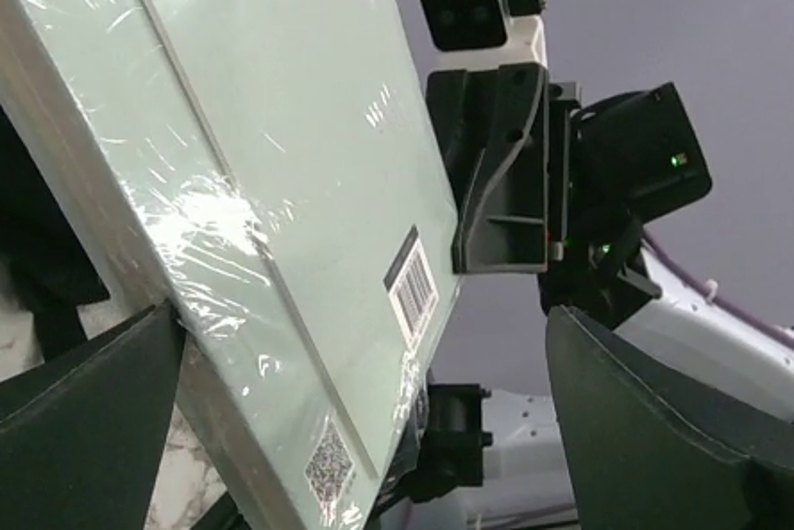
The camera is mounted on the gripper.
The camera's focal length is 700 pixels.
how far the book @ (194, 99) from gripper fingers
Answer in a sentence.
The gap from the gripper tips to the book @ (194, 99) is around 5.9 cm.

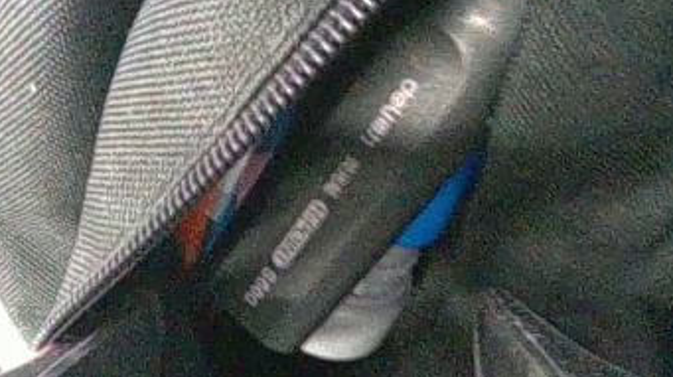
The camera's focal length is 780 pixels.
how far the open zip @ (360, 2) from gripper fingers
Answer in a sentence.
The gap from the gripper tips to the open zip @ (360, 2) is around 7.1 cm.

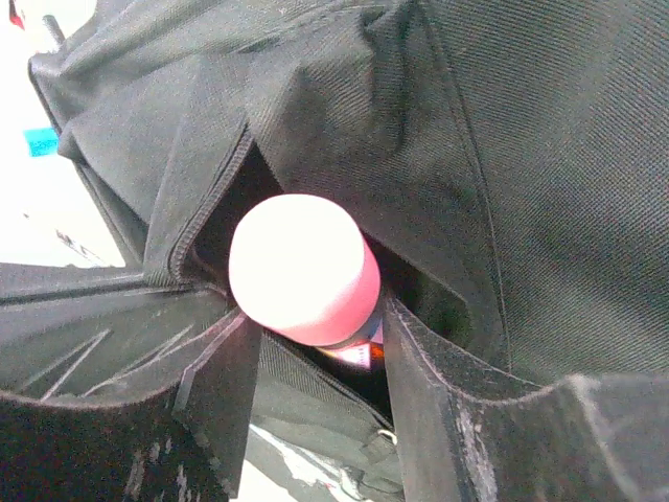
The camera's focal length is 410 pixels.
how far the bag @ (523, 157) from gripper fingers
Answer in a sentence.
The gap from the gripper tips to the bag @ (523, 157) is around 8.4 cm.

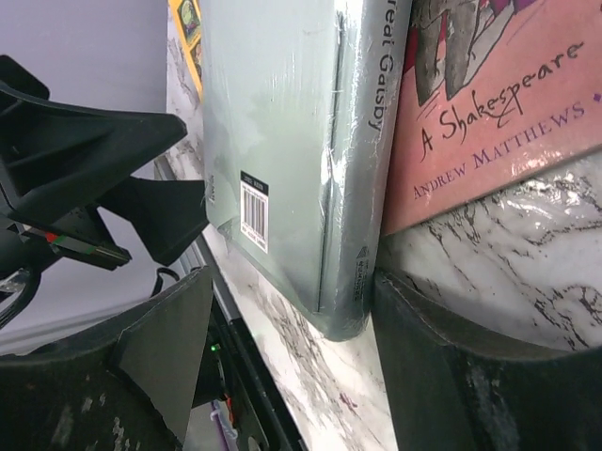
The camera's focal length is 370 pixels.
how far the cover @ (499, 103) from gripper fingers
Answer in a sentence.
The gap from the gripper tips to the cover @ (499, 103) is around 9.4 cm.

